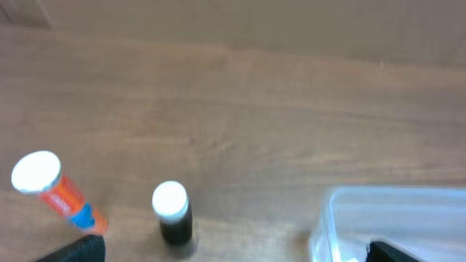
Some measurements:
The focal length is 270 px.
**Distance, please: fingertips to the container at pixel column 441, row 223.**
~34.4 cm

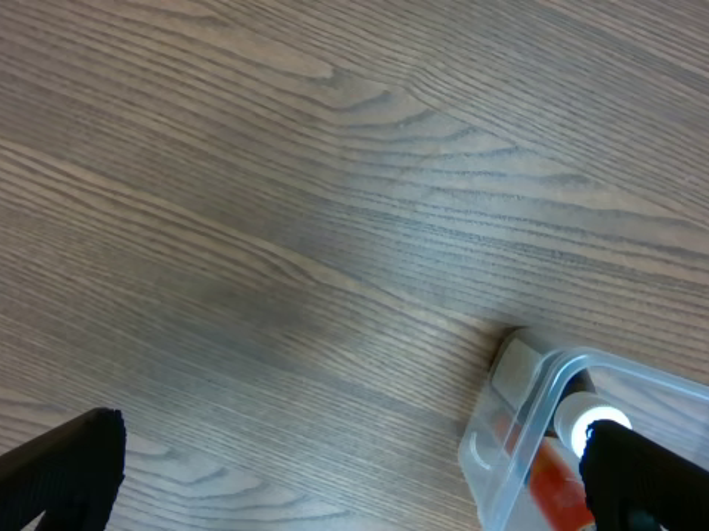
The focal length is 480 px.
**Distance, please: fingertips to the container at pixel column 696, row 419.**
~36.6 cm

